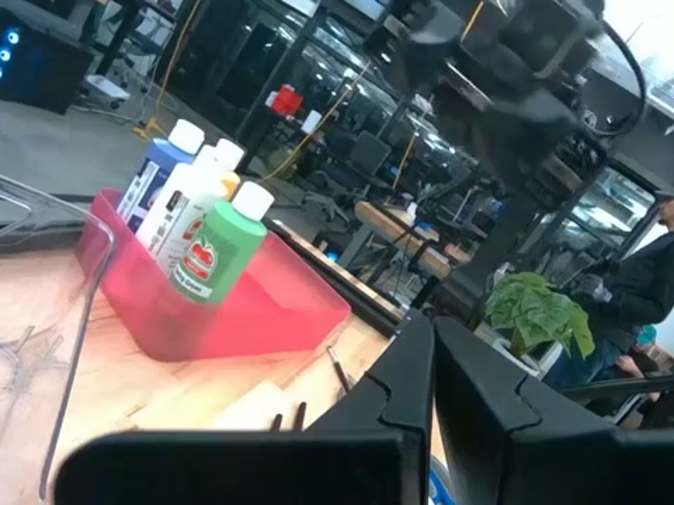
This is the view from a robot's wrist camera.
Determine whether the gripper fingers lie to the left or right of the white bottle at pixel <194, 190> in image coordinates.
right
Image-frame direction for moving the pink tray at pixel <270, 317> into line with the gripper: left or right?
right
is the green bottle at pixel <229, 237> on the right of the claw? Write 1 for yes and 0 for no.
0
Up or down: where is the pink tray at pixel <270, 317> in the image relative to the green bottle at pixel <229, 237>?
down
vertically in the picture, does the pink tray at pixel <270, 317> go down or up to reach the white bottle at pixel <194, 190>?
up
